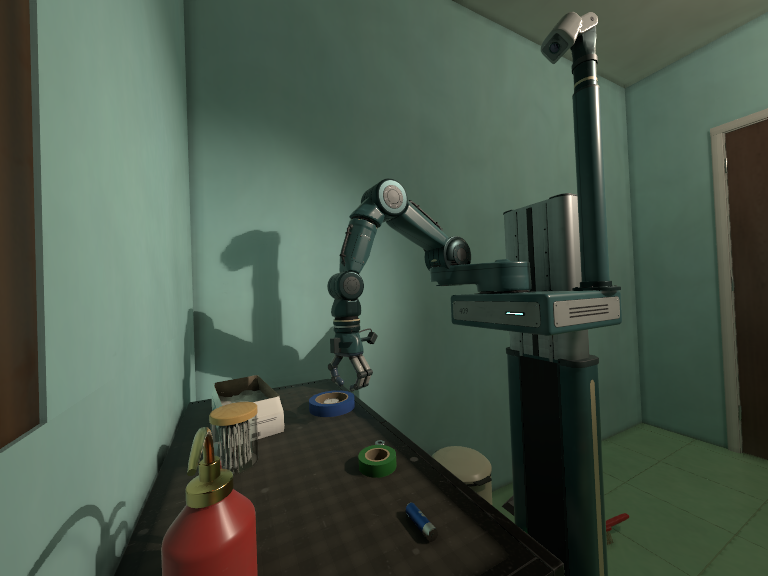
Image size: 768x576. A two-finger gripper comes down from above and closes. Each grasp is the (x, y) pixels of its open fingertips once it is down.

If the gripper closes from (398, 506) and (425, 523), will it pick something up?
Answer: No

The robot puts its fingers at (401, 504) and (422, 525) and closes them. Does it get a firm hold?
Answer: No

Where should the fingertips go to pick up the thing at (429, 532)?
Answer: [[408, 531], [431, 519]]

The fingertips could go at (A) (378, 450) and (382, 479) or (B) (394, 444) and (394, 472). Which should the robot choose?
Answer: A

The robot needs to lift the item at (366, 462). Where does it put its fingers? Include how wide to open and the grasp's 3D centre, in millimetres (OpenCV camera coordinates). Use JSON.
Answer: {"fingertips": [[352, 465], [402, 462]], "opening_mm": 82, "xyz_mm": [-11, 289, 489]}

